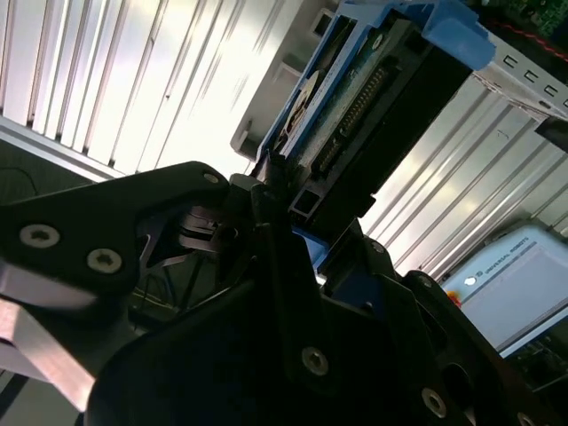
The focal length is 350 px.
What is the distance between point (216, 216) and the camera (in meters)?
0.107

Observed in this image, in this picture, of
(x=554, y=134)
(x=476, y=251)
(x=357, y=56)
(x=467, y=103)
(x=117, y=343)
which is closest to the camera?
(x=117, y=343)

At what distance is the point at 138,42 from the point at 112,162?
0.181 metres

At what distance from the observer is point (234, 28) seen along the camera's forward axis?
0.423m

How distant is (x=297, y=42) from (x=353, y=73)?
1.092 feet

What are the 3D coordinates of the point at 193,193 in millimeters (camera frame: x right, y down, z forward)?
(-25, -5, 99)

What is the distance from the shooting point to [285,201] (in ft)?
0.406

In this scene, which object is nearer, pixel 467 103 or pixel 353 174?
pixel 353 174

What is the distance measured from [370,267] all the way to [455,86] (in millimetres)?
59

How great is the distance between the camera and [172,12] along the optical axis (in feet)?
1.367

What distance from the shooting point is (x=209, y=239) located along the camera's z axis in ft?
0.356

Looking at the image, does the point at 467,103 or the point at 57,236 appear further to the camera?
the point at 467,103

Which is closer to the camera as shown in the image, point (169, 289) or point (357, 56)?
point (357, 56)

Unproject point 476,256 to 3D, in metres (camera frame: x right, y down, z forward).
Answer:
(0.301, 0.069, 0.543)

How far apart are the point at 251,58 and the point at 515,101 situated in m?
0.318

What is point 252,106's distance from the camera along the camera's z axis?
0.464m

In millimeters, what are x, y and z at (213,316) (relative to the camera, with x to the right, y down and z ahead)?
(-14, 22, 72)

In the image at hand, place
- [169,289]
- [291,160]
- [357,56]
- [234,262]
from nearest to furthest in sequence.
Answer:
[234,262] < [357,56] < [291,160] < [169,289]

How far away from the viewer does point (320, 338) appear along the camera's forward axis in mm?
70

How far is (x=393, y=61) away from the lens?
4.04 inches

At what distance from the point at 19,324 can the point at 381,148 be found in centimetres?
10.2

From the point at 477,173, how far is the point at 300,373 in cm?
53.1

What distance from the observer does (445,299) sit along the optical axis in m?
0.113
